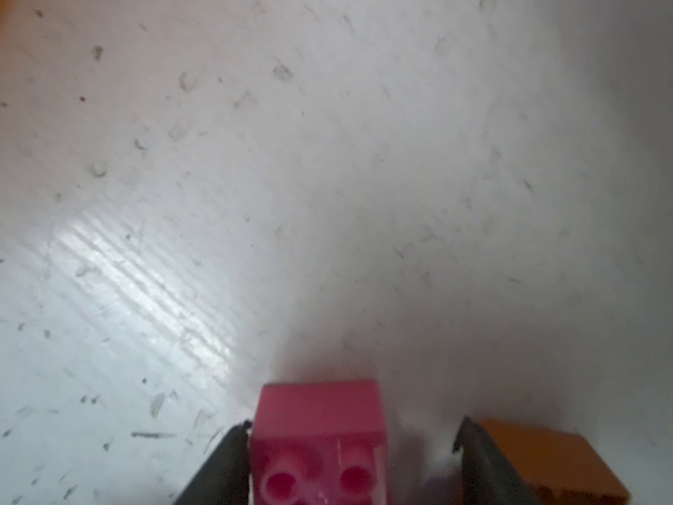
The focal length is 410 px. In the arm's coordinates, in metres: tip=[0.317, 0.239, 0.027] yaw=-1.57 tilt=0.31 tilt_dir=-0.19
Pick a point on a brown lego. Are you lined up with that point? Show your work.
Brown lego: at (554, 459)
Spot straight below the gripper: (359, 447)
Error right in the picture ≈ 0.050 m
Error up in the picture ≈ -0.007 m
Picture right, in the arm's axes = (cos(yaw), sin(yaw)) = (cos(-1.57), sin(-1.57)) = (0.001, -1.000)
Picture up, in the arm's axes = (-sin(yaw), cos(yaw)) = (1.000, 0.001)
Move = error right × picture right + error up × picture up = 0.050 × (0.001, -1.000) + (-0.007) × (1.000, 0.001) = (-0.007, -0.050) m
Target = tip + move = (0.317, 0.239) + (-0.007, -0.050) = (0.310, 0.189) m
Distance to move = √((-0.007)² + (-0.050)²) = 0.050 m
Lined up (within 0.02 m)? 0.050 ≥ 0.02, so no
